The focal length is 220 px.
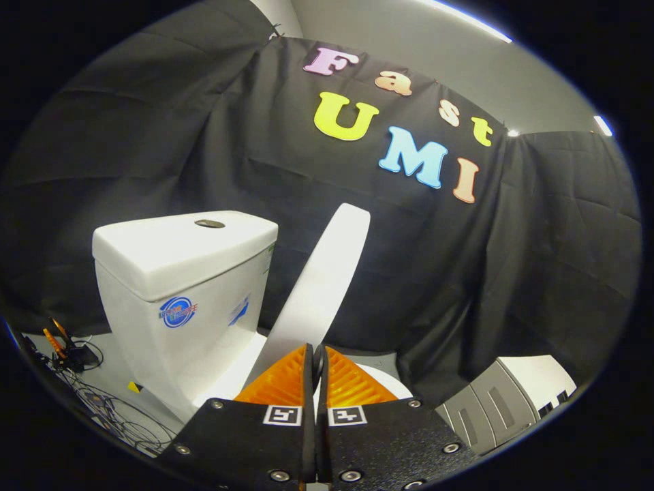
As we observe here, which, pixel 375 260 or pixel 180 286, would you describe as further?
pixel 375 260

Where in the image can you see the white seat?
(385, 383)

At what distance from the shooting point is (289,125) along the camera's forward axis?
0.942m

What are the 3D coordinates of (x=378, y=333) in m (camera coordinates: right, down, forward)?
(0.297, 0.573, 1.159)

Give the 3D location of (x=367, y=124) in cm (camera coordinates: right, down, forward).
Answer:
(22.1, -74.7, 102.4)

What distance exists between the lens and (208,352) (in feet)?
0.860

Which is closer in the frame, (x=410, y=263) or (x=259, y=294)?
(x=259, y=294)

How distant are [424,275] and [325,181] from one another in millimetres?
762

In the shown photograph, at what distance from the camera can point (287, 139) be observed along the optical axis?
3.124ft

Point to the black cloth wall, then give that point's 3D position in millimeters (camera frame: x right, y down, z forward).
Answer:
(164,136), at (-641, -512, 609)

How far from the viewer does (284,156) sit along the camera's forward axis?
96.3 cm

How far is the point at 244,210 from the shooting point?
3.177ft

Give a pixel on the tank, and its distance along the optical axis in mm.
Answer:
[184,273], 181 mm

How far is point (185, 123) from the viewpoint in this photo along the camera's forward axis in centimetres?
67.6

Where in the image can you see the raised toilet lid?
[324,279]

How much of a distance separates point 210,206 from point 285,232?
0.374 m

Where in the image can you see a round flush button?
[210, 223]

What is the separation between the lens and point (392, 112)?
40.16 inches

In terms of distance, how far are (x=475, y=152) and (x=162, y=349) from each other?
1657mm

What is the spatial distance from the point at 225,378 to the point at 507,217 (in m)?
1.450

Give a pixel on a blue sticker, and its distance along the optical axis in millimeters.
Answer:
[178, 312], 183 millimeters

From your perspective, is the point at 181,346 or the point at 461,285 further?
the point at 461,285

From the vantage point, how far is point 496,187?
1.054 meters
